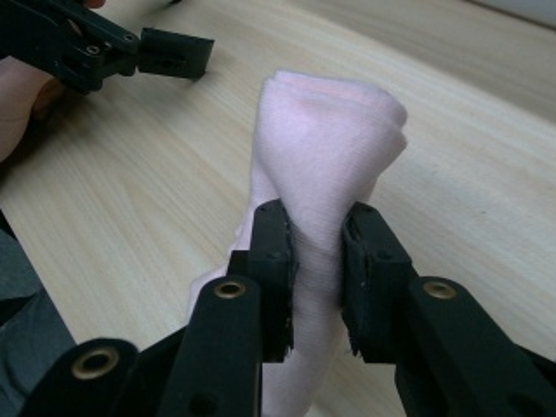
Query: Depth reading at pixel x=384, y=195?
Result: 0.166 m
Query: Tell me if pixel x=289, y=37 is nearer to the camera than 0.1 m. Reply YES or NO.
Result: NO
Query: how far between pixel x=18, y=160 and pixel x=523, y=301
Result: 0.292 m
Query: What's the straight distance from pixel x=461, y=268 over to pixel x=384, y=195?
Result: 0.043 m
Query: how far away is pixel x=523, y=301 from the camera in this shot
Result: 0.135 m
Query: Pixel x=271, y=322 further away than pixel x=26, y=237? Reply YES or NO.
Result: NO
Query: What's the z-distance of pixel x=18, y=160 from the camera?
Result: 0.249 m
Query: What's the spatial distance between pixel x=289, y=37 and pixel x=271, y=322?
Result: 0.190 m
